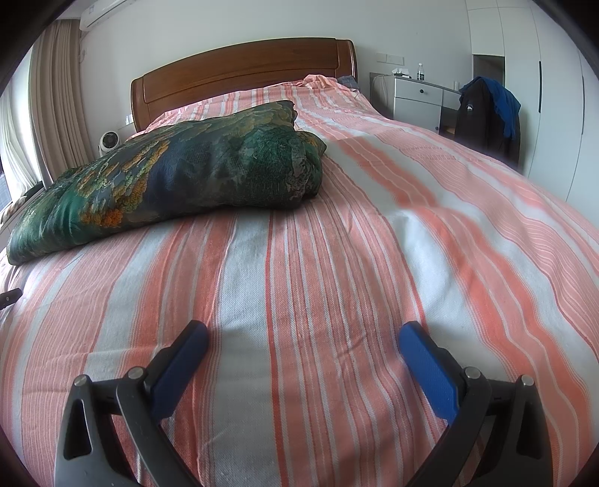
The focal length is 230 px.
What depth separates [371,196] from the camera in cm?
19.4

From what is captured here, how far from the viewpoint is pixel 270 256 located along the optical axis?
0.450ft

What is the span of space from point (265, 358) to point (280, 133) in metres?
0.152

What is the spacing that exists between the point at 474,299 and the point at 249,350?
0.417 ft

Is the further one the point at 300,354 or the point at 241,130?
the point at 241,130

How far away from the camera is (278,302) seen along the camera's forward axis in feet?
0.366

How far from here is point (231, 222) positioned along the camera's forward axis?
164 millimetres

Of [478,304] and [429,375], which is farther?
[478,304]

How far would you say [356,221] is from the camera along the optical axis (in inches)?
6.29

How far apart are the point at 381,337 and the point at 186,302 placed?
102mm

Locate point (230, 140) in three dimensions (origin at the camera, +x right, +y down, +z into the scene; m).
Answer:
(-0.051, -0.088, 0.149)

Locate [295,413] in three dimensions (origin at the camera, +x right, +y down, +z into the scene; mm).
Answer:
(-1, 60, 72)

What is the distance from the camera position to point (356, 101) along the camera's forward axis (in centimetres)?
127.2

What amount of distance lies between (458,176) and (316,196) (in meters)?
0.206

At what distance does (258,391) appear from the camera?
0.080 m

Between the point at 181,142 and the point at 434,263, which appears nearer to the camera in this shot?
the point at 434,263

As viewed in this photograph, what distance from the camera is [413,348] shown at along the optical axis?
0.080 metres
